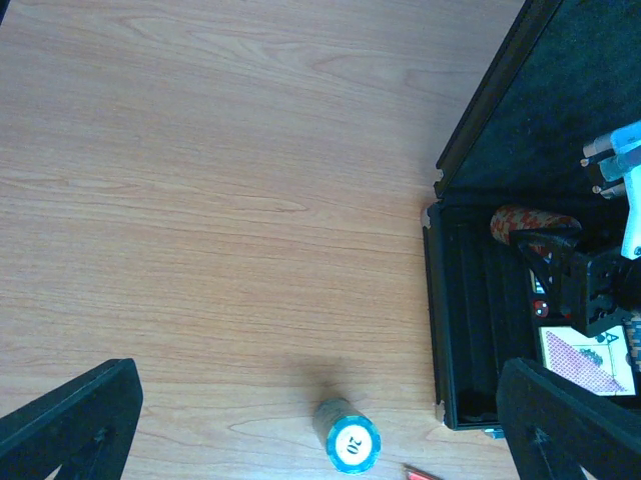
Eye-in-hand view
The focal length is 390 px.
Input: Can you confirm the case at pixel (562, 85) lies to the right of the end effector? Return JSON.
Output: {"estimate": true}
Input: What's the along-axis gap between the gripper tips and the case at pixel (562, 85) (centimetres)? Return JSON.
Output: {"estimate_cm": 23.3}
